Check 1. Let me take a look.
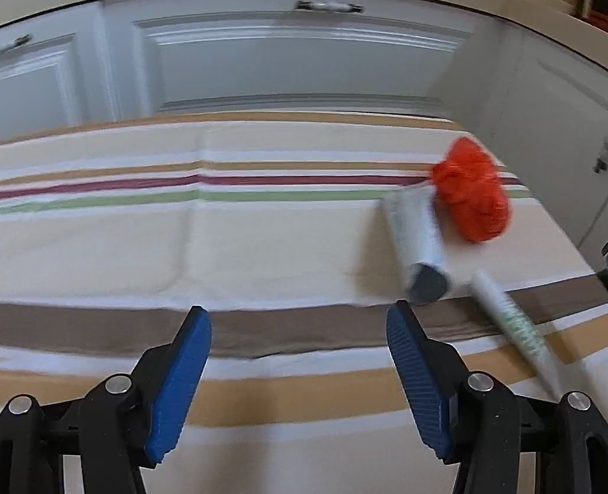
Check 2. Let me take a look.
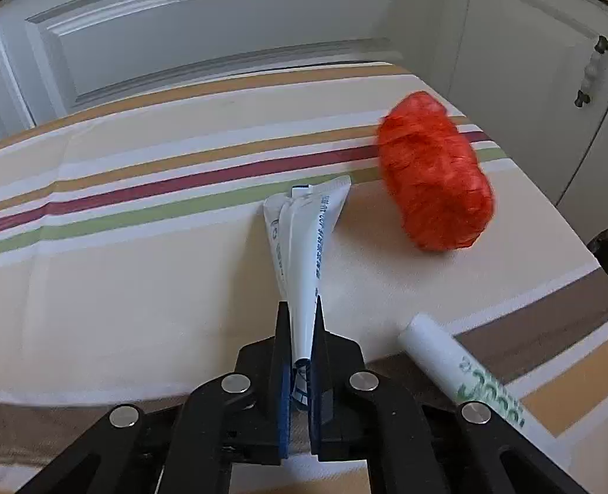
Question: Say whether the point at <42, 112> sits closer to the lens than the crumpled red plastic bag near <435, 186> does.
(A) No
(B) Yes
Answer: A

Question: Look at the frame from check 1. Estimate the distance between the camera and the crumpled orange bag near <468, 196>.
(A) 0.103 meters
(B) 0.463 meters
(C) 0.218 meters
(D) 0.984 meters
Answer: C

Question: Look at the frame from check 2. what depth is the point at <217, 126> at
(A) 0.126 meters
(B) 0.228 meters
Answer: B

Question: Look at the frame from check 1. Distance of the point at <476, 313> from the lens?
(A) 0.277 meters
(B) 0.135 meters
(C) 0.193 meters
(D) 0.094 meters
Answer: C

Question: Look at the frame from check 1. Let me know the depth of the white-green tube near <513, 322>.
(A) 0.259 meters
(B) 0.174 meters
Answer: B

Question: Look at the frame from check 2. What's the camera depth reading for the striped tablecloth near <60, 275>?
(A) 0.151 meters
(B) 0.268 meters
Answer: A

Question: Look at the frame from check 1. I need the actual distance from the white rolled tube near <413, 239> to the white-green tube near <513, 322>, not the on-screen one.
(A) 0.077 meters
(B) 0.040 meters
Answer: A

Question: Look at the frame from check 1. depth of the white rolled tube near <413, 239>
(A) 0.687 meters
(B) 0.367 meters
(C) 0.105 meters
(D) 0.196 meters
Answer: D

